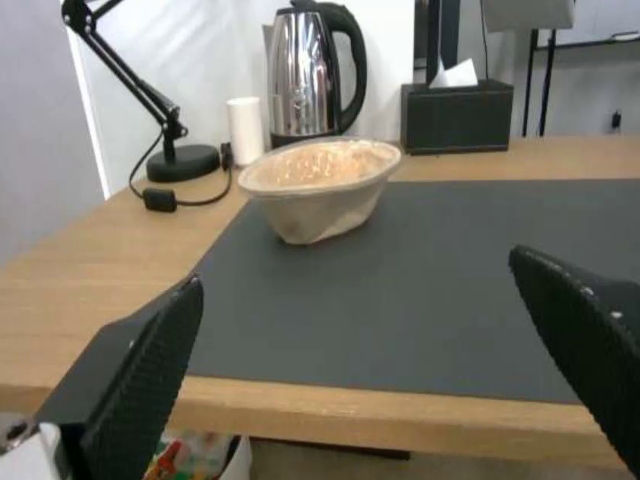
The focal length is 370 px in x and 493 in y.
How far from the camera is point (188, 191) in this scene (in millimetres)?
646

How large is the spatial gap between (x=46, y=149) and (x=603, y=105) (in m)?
3.198

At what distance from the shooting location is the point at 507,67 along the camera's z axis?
2.582 m

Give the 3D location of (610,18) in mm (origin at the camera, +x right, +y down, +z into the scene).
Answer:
(1885, -1077, 2365)

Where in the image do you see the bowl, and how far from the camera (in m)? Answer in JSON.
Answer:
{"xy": [320, 188], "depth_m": 0.370}

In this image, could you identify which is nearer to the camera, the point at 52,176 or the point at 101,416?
the point at 101,416

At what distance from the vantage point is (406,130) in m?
0.718

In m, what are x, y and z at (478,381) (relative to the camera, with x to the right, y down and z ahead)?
(0.103, 0.069, 0.239)

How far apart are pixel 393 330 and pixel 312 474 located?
38.76 inches

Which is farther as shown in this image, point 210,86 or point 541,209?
point 210,86

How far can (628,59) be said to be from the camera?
2451 mm

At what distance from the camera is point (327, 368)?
256 millimetres

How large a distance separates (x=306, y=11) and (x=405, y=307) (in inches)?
20.93

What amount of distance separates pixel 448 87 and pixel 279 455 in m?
0.962

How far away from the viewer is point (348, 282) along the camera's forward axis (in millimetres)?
351

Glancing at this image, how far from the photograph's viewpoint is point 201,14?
2.772 ft

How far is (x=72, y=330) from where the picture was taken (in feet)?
1.050

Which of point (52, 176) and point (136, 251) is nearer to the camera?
point (136, 251)
